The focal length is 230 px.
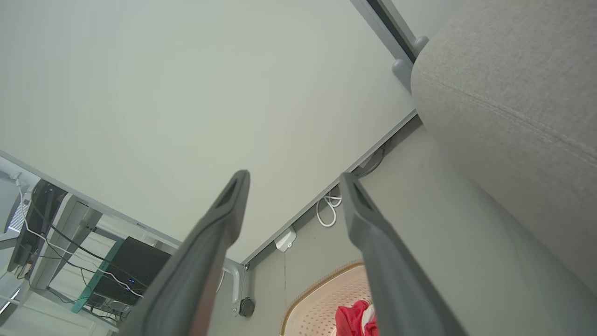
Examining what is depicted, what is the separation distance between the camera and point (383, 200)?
0.699 meters

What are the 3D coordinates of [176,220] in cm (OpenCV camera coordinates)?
(-43.2, 19.3, 81.9)

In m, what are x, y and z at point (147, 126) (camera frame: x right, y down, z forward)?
(-0.420, -0.113, 0.638)

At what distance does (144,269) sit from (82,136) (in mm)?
1362

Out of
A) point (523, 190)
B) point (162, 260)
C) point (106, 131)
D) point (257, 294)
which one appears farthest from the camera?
point (162, 260)

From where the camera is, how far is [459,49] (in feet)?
0.942

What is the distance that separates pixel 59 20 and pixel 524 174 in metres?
0.882

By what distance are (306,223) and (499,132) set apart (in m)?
0.771

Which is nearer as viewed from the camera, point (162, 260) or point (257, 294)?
point (257, 294)

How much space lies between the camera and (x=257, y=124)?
26.34 inches

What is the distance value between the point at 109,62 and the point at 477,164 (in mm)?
787

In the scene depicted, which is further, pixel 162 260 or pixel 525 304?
pixel 162 260

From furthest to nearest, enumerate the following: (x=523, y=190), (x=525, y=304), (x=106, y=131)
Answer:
1. (x=106, y=131)
2. (x=525, y=304)
3. (x=523, y=190)

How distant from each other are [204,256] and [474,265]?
21.70 inches

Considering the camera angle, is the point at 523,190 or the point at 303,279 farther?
the point at 303,279

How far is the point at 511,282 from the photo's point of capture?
1.236 ft

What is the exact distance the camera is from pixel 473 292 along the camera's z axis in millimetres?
410

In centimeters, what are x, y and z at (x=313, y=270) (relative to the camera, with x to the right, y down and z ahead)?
(5.7, 34.3, 74.6)

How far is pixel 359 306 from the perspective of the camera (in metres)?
0.487

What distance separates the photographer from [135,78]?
1.876ft

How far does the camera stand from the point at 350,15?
552 mm

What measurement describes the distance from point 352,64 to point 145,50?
20.68 inches

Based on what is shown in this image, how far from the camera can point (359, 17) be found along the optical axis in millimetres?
557
